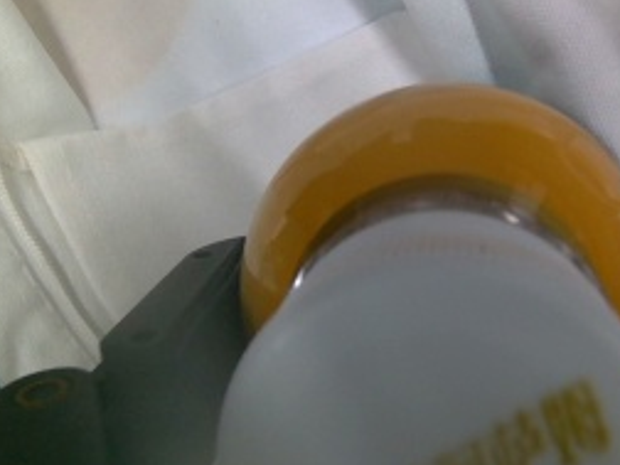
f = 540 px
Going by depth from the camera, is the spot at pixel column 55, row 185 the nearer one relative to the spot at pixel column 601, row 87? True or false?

false

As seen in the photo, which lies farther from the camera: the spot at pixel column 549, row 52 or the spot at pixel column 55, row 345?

the spot at pixel column 55, row 345

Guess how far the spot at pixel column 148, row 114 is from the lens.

approximately 20.9 cm

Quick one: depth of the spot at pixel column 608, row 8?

approximately 10.5 cm

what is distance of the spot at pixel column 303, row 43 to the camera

approximately 19.5 cm

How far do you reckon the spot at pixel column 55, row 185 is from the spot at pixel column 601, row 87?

approximately 15.7 cm

